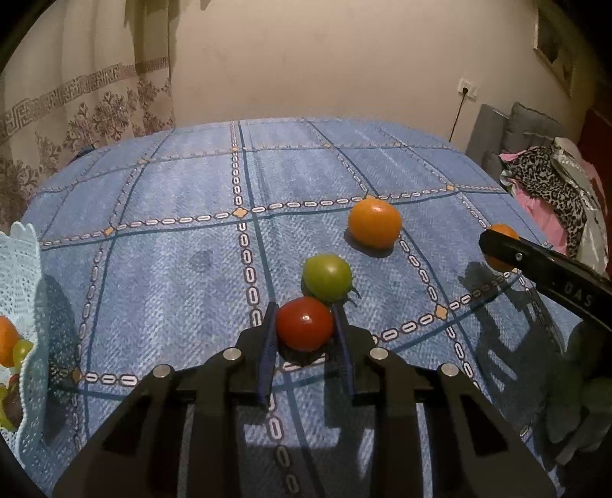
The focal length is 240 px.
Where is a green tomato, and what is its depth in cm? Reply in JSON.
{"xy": [326, 274], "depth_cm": 13.4}
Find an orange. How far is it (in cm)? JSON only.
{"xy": [375, 223], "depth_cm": 16.3}
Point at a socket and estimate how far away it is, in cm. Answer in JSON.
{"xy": [472, 87], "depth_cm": 85.6}
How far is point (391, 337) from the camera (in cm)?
13.2
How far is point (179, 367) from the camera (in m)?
0.10
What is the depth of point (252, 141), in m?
0.30
